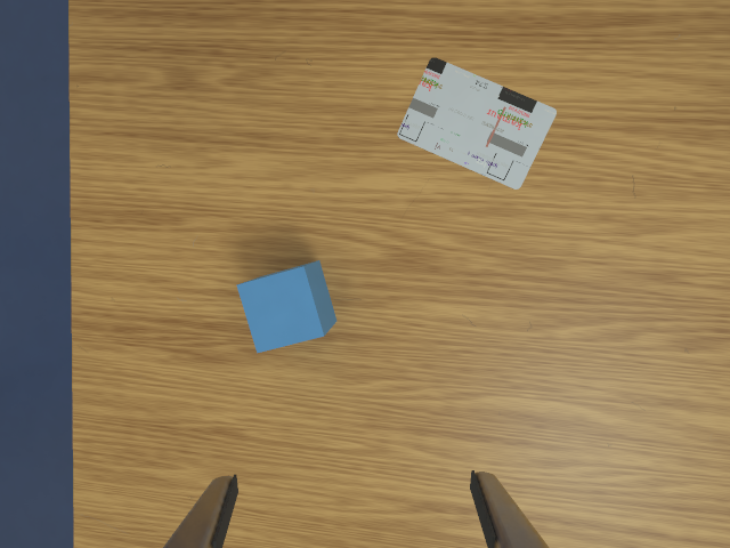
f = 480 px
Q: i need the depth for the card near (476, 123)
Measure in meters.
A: 0.301
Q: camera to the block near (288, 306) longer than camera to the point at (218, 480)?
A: yes
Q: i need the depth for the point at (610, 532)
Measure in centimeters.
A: 32.1
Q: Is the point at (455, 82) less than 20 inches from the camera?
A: yes
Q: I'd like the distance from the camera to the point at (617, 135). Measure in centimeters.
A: 29.3
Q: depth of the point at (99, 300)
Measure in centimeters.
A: 34.7
